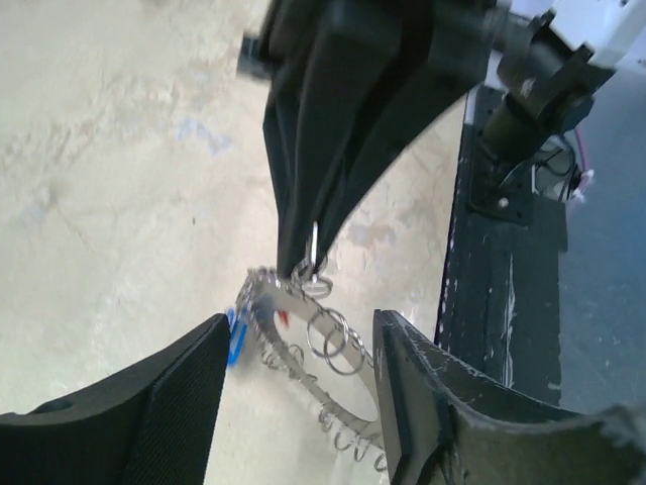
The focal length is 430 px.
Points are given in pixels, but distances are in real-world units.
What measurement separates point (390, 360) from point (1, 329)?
1.046 feet

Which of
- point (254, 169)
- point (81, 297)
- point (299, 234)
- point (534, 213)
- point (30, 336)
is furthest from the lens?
point (534, 213)

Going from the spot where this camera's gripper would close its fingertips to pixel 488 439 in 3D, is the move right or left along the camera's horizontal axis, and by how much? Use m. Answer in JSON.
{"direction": "right", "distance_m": 0.027}

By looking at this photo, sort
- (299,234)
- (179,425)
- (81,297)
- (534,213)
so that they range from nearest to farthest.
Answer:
(179,425), (299,234), (81,297), (534,213)

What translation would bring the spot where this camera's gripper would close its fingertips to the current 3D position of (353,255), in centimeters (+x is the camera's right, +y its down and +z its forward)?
(3.4, -1.4, 25.3)

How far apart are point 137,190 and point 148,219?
0.110 feet

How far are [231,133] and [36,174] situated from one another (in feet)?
0.584

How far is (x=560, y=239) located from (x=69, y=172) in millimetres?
483

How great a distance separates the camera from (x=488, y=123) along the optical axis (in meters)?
0.468

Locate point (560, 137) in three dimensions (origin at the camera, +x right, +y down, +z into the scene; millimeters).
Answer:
(283, -124, 509)

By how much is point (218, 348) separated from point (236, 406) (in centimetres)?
21.5

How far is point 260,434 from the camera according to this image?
0.313 metres

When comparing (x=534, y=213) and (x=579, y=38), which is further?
(x=534, y=213)

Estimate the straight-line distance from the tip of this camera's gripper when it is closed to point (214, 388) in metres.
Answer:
0.038

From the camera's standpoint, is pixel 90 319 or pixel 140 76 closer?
pixel 90 319

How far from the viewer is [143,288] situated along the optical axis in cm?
35.1

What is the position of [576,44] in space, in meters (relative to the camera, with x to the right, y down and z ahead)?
(0.210, -0.163, 0.353)

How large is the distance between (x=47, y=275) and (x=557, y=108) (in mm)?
453

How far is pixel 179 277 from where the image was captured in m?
0.361

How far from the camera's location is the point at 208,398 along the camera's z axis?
118 millimetres

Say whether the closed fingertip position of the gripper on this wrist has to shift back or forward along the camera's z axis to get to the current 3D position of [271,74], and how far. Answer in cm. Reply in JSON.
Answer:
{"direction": "forward", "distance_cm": 4.3}

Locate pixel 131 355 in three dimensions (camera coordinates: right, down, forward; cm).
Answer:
(-14.3, 8.4, 32.4)

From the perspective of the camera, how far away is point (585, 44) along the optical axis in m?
0.345

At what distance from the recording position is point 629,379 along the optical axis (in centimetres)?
38.0

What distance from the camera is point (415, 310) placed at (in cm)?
38.4

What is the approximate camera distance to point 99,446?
6.1 centimetres

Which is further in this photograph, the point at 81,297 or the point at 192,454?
the point at 81,297
